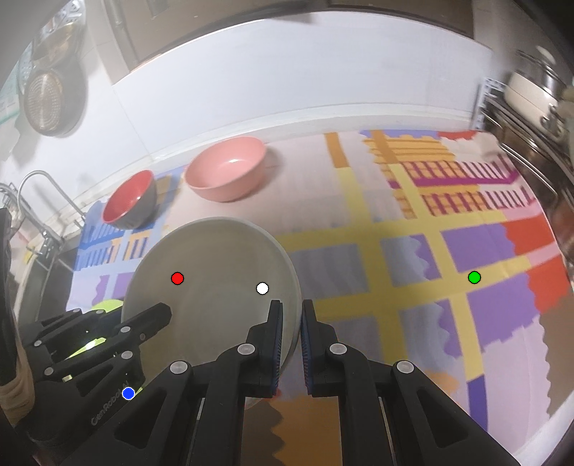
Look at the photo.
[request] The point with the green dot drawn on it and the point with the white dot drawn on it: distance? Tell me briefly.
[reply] About 23 centimeters apart.
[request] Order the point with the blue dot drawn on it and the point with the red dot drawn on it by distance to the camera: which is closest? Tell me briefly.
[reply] The point with the blue dot drawn on it, I think.
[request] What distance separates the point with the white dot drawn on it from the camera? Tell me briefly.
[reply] The camera is 15 centimeters from the point with the white dot drawn on it.
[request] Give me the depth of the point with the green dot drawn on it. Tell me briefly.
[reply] Somewhere near 18 centimeters.
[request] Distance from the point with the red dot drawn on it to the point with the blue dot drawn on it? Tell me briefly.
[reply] Around 10 centimeters, point to point.
